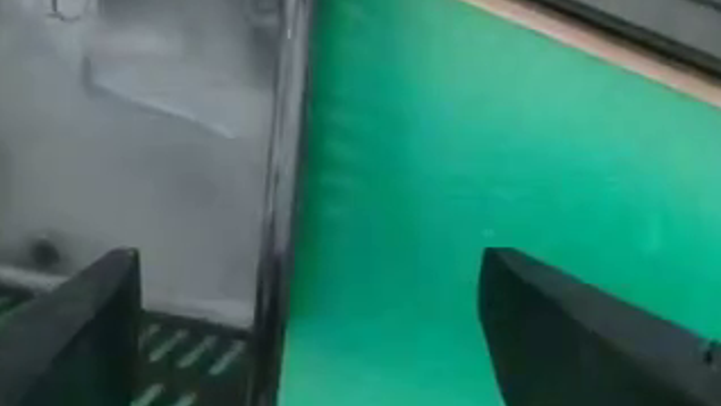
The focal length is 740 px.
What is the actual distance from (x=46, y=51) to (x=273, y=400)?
0.115 meters

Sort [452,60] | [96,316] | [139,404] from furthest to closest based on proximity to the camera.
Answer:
[452,60] > [139,404] > [96,316]

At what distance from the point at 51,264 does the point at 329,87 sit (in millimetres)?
83

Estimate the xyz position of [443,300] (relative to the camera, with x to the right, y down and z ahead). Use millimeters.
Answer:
(16, 20, 159)

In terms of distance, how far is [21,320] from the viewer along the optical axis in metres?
0.075

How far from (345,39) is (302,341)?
2.65 inches

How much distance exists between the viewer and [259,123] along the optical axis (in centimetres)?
16.4

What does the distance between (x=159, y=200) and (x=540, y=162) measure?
85 millimetres

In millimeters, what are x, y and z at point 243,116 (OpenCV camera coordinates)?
(-27, -20, 165)

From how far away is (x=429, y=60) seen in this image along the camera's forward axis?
0.158 m

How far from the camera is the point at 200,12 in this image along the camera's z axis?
167 mm

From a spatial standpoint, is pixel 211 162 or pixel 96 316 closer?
pixel 96 316

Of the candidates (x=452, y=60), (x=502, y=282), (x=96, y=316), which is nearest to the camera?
(x=96, y=316)

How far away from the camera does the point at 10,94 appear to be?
17.8 centimetres

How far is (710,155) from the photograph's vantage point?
14.8 cm

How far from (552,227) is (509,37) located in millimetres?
39

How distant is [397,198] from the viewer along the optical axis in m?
0.160

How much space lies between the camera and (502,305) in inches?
4.12

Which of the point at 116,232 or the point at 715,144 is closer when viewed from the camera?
the point at 715,144

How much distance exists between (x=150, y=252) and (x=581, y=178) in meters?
0.096

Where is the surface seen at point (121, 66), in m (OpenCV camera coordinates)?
(-0.058, -0.033, 0.171)

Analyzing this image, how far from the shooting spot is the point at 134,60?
17.0 centimetres

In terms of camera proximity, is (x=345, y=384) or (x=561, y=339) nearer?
(x=561, y=339)
